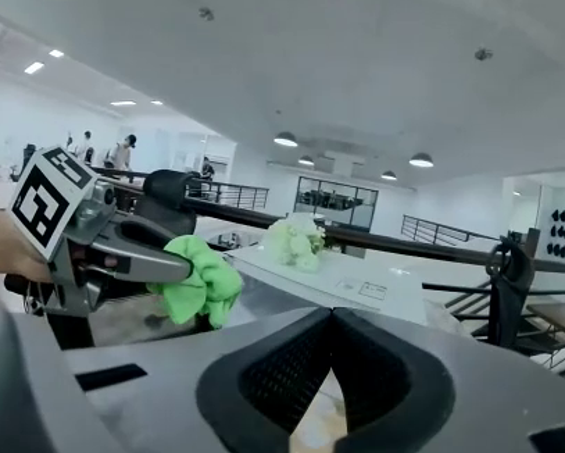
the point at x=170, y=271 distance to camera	22 centimetres
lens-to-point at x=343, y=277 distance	46 centimetres
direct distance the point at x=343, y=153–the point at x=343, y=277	722 centimetres
